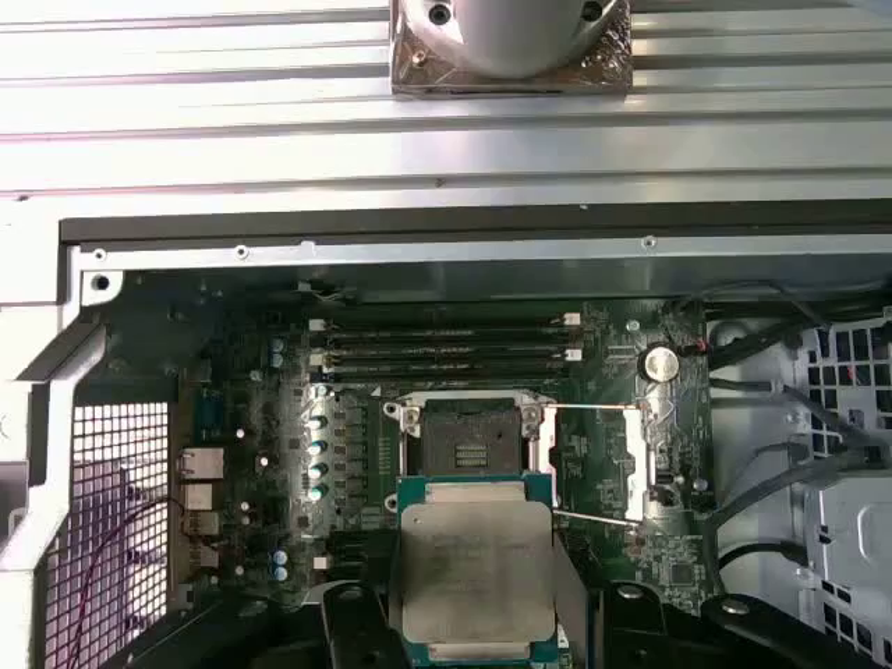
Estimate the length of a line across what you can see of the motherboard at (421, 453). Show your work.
True span ≈ 30.2 cm
Edge pixels: (182, 452), (710, 456)
Span in the image = √((710 - 182)² + (456 - 452)²) = 528 px
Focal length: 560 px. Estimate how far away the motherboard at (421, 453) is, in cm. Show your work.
Distance from the camera = focal length · true span / span in the image = 560 · 30.2 / 528 = 32.0 cm
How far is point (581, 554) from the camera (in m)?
0.137
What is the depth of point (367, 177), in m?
0.366
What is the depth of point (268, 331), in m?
0.336
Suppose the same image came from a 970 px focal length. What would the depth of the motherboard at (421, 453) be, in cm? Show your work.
Distance from the camera = focal length · true span / span in the image = 970 · 30.2 / 528 = 55.5 cm
